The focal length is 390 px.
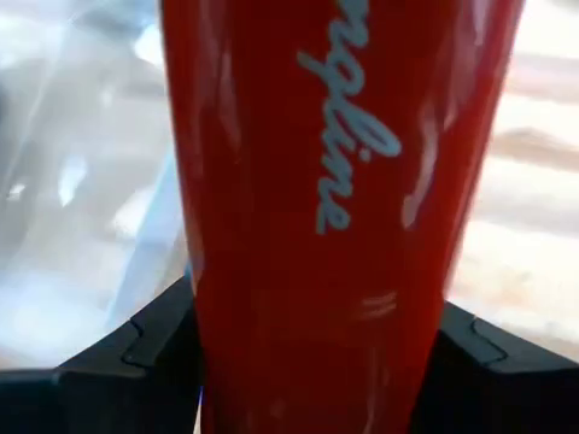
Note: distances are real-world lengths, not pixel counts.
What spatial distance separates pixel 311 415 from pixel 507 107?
0.863 feet

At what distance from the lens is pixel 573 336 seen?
0.828ft

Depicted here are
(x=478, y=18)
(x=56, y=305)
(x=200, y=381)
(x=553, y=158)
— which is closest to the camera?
(x=478, y=18)

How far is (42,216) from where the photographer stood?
0.822ft

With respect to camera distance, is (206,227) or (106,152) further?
(106,152)

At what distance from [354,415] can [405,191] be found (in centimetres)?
4.1

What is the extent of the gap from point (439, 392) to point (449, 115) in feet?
0.163

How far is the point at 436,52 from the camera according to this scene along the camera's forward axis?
5.1cm

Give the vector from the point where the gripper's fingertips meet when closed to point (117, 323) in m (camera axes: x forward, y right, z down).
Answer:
(0.134, -0.113, 0.051)

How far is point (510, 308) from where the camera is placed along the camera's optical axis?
253 millimetres

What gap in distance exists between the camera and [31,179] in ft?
0.831

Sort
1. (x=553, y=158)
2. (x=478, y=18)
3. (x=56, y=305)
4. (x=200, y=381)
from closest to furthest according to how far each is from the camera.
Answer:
(x=478, y=18)
(x=200, y=381)
(x=56, y=305)
(x=553, y=158)

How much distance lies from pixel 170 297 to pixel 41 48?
272 millimetres

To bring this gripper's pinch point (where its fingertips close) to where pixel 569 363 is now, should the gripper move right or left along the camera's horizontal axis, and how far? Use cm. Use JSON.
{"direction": "right", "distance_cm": 4.1}

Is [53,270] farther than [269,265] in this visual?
Yes

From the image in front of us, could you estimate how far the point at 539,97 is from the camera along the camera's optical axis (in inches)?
10.55

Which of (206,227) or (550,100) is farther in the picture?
(550,100)

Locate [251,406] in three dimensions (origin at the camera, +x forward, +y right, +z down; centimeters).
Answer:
(7.1, -0.7, 3.5)

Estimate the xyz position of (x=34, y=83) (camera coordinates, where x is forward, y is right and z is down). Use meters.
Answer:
(0.261, -0.180, -0.094)

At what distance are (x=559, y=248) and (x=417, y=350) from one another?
0.239 metres

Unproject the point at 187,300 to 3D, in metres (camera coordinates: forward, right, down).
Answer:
(0.083, -0.022, 0.018)

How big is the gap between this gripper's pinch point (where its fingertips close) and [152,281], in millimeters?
167

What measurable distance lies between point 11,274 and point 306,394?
0.845 ft

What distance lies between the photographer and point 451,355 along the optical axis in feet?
0.227

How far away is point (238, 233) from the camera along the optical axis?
0.060 meters

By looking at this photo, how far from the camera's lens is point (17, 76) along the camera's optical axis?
0.261 meters

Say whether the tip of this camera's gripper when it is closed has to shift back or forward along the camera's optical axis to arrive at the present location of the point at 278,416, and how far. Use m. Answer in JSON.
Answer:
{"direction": "back", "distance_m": 0.039}
